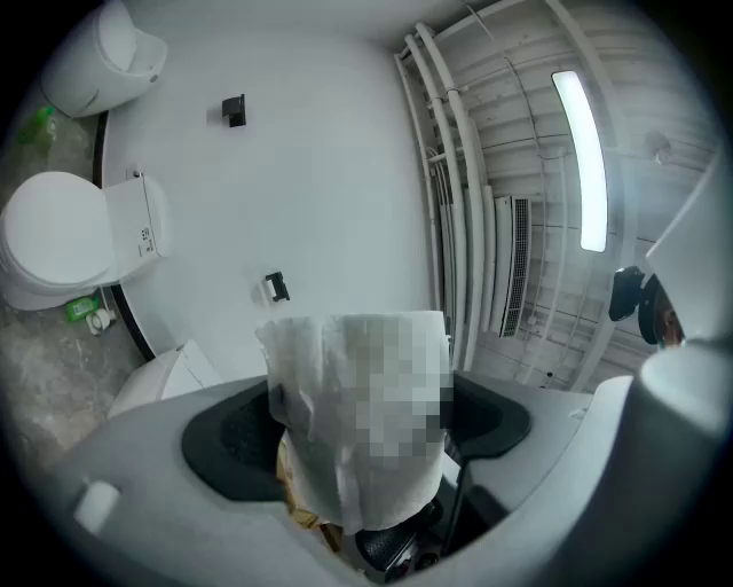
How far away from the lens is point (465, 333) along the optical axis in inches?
69.30

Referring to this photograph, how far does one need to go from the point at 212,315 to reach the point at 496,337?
2582 millimetres

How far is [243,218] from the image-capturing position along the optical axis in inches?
32.52

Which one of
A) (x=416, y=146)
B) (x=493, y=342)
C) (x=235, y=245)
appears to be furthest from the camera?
(x=493, y=342)

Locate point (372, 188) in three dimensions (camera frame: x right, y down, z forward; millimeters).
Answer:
(39, -785, 1212)

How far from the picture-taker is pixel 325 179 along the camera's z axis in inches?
40.11

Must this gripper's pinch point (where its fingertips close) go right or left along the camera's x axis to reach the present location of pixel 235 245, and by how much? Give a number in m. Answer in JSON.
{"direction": "left", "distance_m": 0.771}

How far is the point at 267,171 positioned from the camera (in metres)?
0.822

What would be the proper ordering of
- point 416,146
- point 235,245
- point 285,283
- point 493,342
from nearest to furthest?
point 235,245 → point 285,283 → point 416,146 → point 493,342

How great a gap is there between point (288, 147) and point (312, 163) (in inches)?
7.32

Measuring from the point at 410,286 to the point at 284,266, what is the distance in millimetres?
1146

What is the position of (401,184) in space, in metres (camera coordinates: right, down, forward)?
(0.289, -0.921, 1.335)

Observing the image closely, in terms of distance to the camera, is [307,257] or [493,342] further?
[493,342]

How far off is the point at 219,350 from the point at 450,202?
2161 mm

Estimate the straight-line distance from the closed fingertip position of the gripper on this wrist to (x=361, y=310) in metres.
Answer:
1.311

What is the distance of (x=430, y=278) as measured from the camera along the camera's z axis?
1795 millimetres

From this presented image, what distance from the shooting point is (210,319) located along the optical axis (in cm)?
82.5

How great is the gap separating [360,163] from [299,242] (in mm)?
742

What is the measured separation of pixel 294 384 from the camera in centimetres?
6.6

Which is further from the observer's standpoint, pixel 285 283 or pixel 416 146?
pixel 416 146

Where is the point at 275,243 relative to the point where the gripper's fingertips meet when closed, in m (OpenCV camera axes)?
(-0.569, -0.342, 0.850)

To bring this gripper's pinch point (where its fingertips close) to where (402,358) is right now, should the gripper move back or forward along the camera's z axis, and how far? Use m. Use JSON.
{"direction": "back", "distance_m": 0.042}

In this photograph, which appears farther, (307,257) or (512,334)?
(512,334)

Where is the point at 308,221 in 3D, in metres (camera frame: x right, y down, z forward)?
(-0.379, -0.444, 1.035)

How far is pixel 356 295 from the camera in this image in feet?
4.445

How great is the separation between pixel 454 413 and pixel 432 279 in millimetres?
1889

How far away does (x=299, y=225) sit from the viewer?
1012 millimetres
